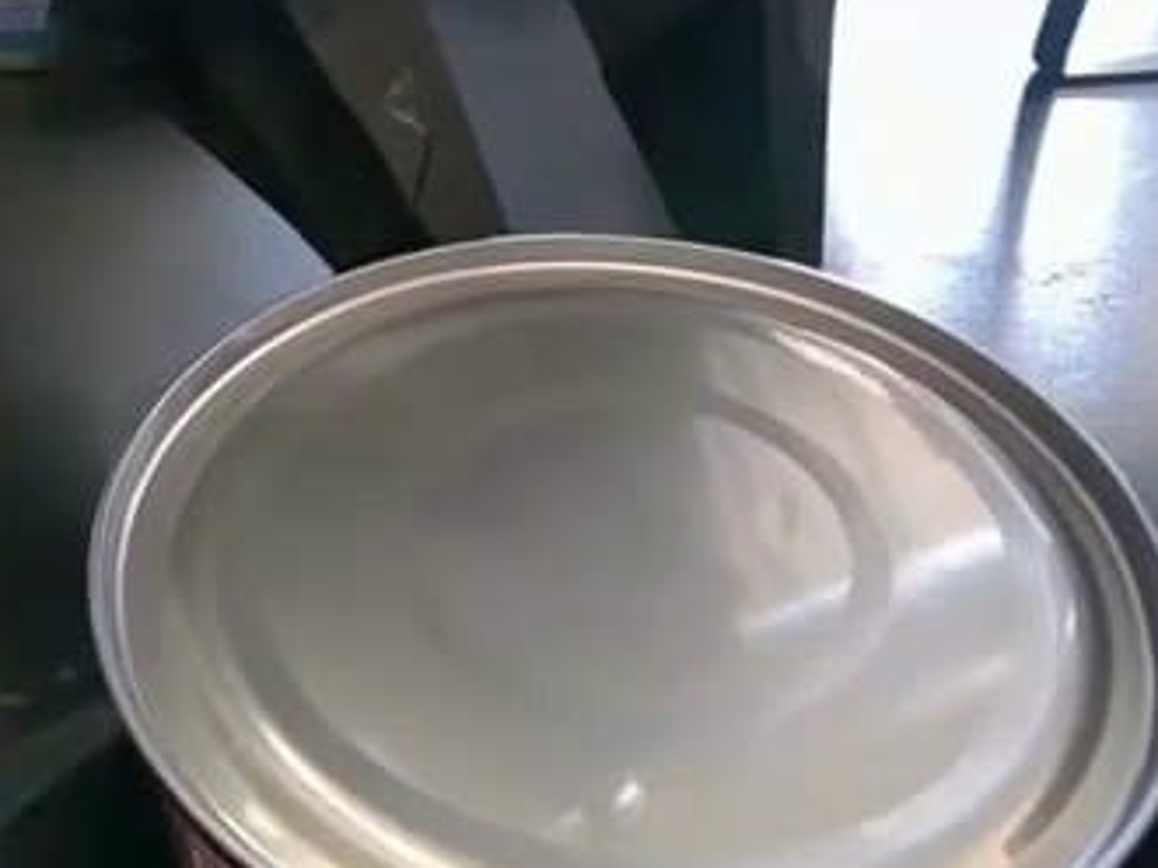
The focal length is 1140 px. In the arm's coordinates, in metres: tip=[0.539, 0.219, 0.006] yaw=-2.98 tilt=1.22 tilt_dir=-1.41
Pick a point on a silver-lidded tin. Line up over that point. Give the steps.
Silver-lidded tin: at (627, 684)
Where the gripper would land: (634, 753)
Offset right in the picture ≈ -0.002 m
Offset up in the picture ≈ -0.014 m (measured in the arm's xy plane; from this camera angle, the point appears above the landing spot)
Picture right, in the arm's axes = (cos(yaw), sin(yaw)) = (cos(-2.98), sin(-2.98)) = (-0.987, -0.161)
Picture up, in the arm's axes = (-sin(yaw), cos(yaw)) = (0.161, -0.987)
Move = offset right × picture right + offset up × picture up = -0.002 × (-0.987, -0.161) + (-0.014) × (0.161, -0.987) = (0.000, 0.014) m
Goal = tip + move = (0.539, 0.219) + (0.000, 0.014) = (0.539, 0.233) m
Length of the move = √(0.000² + 0.014²) = 0.014 m
Lined up already (within 0.02 m)? 0.014 < 0.02, so yes
